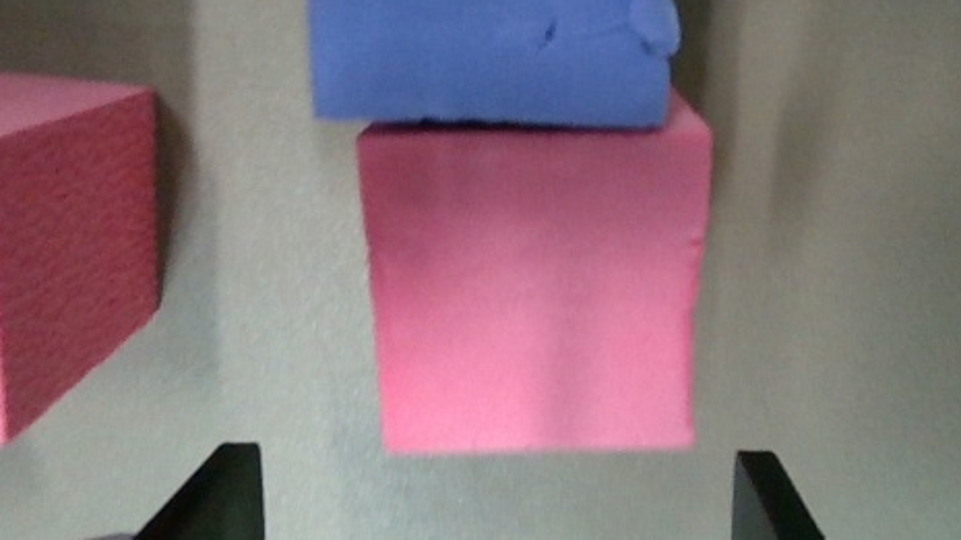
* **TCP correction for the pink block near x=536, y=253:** Right: 0.008 metres / up: 0.054 metres.
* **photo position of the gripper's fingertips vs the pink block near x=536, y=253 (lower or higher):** Lower.
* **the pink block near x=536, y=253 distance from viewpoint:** 0.136 metres.
